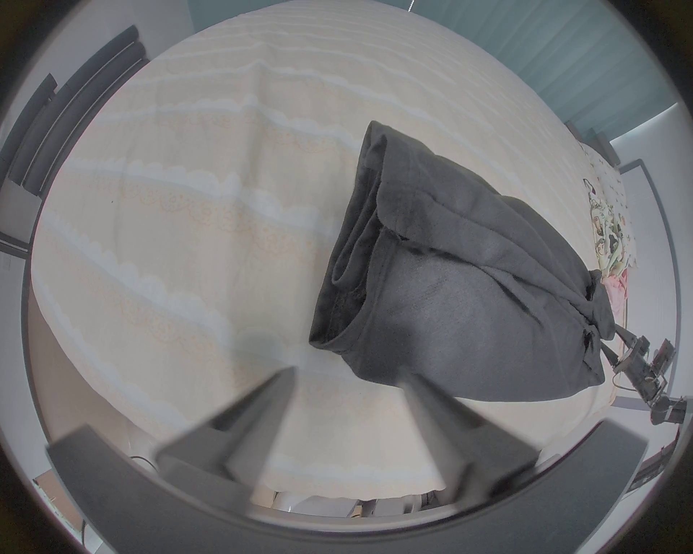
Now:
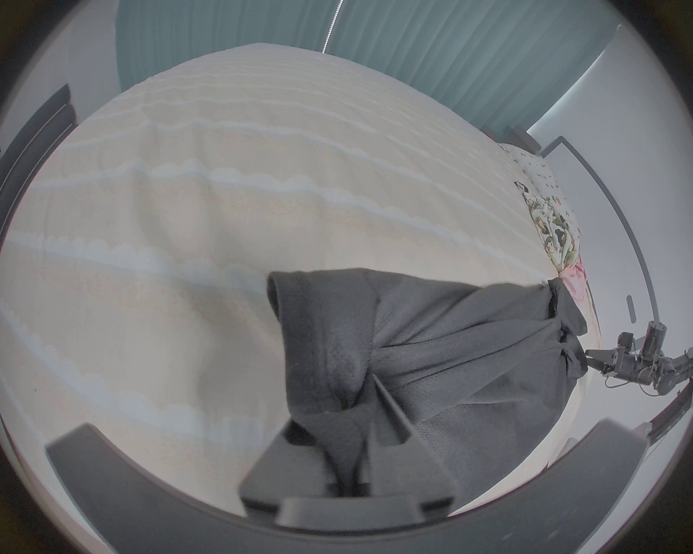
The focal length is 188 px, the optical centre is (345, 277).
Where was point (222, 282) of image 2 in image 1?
[332, 133]
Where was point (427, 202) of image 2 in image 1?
[489, 143]
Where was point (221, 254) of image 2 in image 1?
[334, 119]
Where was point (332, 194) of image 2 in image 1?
[414, 111]
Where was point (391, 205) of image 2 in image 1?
[458, 132]
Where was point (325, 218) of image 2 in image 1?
[407, 121]
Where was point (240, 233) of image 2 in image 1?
[348, 113]
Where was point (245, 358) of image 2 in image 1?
[340, 175]
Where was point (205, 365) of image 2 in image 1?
[310, 172]
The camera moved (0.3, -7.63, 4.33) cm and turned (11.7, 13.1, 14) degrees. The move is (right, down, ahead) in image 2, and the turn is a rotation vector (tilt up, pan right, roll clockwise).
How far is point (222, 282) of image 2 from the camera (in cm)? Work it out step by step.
Match in image 1: (332, 133)
Lens distortion: too large to triangulate
Depth ≈ 8.7 cm
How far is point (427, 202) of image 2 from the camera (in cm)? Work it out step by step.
Match in image 1: (489, 143)
Lens distortion: too large to triangulate
Depth ≈ 18.0 cm
